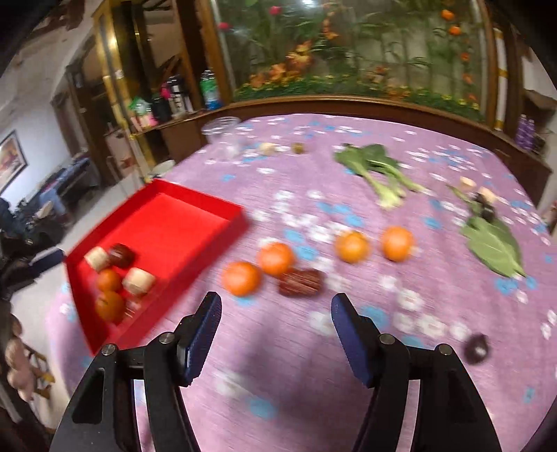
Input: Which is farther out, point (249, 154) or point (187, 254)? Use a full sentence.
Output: Ranking point (249, 154) and point (187, 254) by depth, the farther comes out as point (249, 154).
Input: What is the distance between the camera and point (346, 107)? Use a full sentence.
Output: The range from the camera to point (346, 107) is 102.1 centimeters.
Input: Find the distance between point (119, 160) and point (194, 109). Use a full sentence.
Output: The actual distance between point (119, 160) and point (194, 109) is close to 311.8 centimeters.
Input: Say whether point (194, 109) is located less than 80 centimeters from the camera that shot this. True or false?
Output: false
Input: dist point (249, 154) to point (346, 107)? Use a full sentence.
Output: The 3D distance between point (249, 154) and point (346, 107) comes to 95.0 centimeters.
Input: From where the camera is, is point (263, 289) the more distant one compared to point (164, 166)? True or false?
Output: false
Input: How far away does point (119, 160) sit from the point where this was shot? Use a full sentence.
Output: In this image, the depth of point (119, 160) is roughly 322.8 centimeters.
